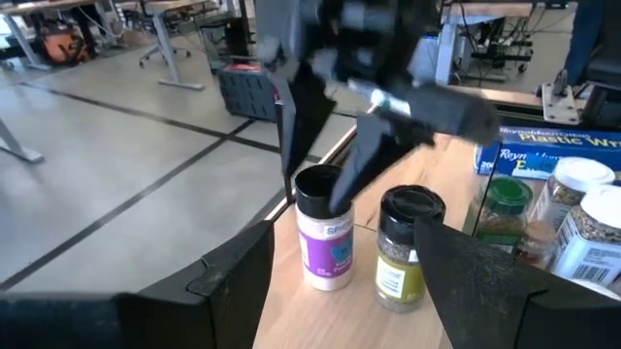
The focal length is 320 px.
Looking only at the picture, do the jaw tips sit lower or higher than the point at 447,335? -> Higher.
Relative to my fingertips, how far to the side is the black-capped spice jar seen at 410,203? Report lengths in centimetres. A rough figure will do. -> 6 centimetres to the right.
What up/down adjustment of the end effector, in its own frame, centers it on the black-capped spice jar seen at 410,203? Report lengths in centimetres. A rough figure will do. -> 4 centimetres down.
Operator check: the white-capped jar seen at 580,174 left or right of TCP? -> Right.
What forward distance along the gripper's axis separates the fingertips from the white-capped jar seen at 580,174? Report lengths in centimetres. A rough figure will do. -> 19 centimetres.
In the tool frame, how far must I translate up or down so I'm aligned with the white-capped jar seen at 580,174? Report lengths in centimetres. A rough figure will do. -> 4 centimetres down.
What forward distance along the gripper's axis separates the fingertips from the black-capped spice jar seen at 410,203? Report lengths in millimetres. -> 101 millimetres.
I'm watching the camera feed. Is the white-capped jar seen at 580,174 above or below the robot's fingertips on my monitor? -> Above.
